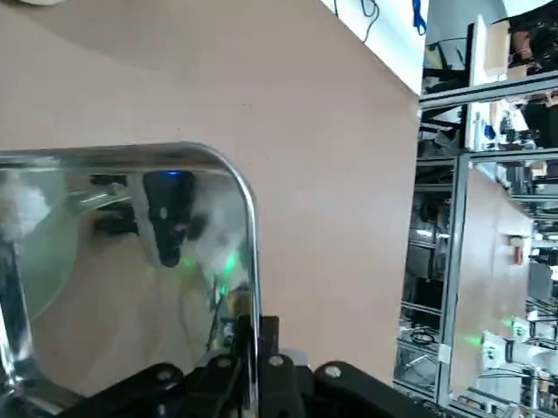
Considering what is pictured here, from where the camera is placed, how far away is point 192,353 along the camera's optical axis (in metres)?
0.184

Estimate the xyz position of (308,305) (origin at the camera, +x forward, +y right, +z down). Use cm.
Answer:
(75.4, 6.4, 21.3)

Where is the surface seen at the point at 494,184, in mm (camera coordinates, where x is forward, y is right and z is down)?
(2095, 1331, -153)

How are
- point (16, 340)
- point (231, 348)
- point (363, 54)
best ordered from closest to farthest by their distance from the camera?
point (231, 348), point (16, 340), point (363, 54)

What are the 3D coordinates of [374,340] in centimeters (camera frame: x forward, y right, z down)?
(99.1, 27.8, 38.4)

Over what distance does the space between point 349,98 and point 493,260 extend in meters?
1.853

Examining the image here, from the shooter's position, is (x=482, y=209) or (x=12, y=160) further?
(x=482, y=209)

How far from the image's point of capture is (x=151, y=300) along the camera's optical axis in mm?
187

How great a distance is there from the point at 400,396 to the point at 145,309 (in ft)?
0.481

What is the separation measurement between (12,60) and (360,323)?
0.891 m

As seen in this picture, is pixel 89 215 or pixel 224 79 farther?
pixel 224 79

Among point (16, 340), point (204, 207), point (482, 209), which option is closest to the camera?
point (204, 207)

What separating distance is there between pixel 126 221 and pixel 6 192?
9.3 centimetres

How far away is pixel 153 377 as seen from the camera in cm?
9.9

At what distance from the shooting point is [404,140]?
1.086 meters

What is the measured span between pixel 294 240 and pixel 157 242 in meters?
0.546

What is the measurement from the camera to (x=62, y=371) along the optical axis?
24.4cm

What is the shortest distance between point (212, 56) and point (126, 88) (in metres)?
0.163

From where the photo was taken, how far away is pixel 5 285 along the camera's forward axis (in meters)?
0.239

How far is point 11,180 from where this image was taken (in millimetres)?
204

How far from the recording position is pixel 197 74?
1.748 ft

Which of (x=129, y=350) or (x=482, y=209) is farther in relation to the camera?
(x=482, y=209)

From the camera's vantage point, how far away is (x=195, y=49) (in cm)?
52.8
